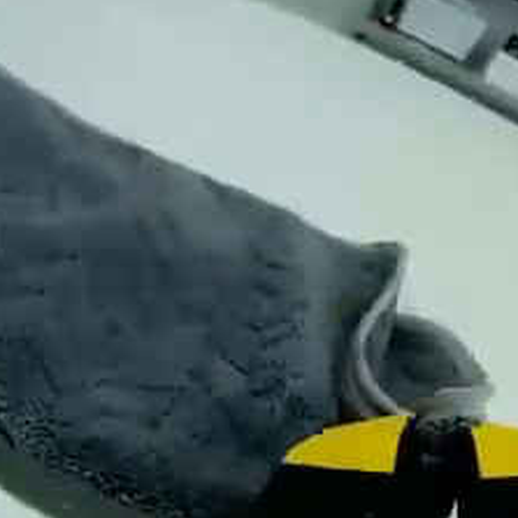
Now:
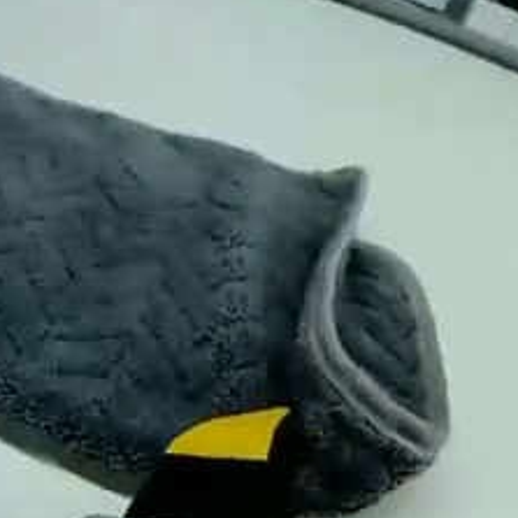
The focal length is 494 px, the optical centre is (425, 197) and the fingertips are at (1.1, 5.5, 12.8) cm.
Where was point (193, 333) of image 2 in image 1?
[252, 385]
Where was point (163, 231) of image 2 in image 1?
[207, 289]
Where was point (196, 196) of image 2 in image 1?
[240, 254]
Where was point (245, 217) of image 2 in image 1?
[296, 278]
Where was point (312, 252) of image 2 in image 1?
[352, 324]
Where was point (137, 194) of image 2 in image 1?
[178, 246]
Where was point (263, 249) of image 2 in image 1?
[313, 313]
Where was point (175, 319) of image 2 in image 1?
[227, 375]
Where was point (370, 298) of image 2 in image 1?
[415, 371]
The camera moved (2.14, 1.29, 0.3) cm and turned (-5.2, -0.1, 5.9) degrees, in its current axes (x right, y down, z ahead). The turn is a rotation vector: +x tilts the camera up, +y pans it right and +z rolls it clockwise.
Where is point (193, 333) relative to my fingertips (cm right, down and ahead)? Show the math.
Match in image 1: (252, 385)
Lens distortion: too large to triangulate
Depth by eye ≈ 13.6 cm
Right of the camera ≈ -7.1 cm
Down from the camera ≈ 4.2 cm
From the fingertips = (right, down, depth) - fingertips = (-7.1, 4.2, 13.6) - (1.1, 5.5, 12.8) = (-8.2, -1.3, 0.8) cm
Would the fingertips close on that exact spot? no
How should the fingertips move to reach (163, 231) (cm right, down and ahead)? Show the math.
Match in image 1: (207, 289)
Lens distortion: too large to triangulate
Depth by eye ≈ 17.3 cm
Right of the camera ≈ -10.2 cm
Down from the camera ≈ 1.3 cm
From the fingertips = (right, down, depth) - fingertips = (-10.2, 1.3, 17.3) - (1.1, 5.5, 12.8) = (-11.3, -4.2, 4.5) cm
Would the fingertips close on that exact spot? no
